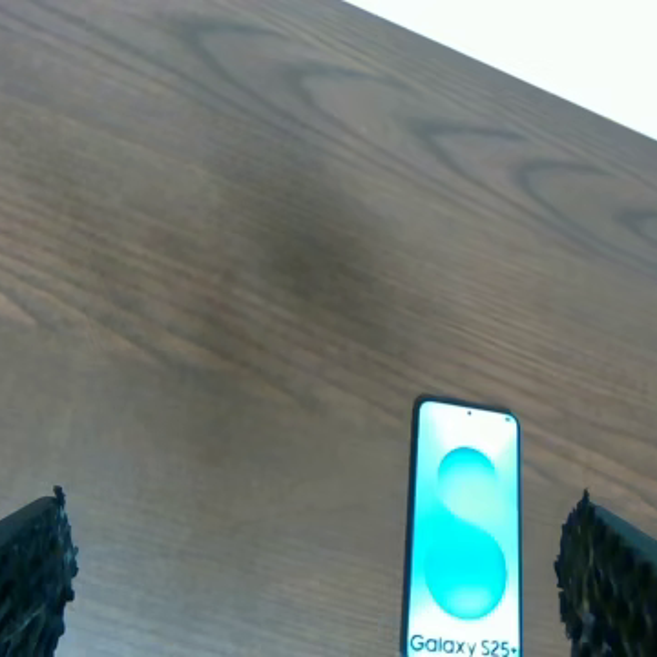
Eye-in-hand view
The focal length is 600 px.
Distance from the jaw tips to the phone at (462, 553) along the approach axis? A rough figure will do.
Projected onto the approach axis, the distance from the fingertips to the phone at (462, 553) comes to 19 cm.
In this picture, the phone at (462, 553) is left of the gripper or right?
To grasp the phone at (462, 553), the jaws have to slide right.
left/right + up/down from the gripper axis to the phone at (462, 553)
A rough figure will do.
To center the phone at (462, 553) on the tool axis, the gripper moves 8 cm to the right and 21 cm down.
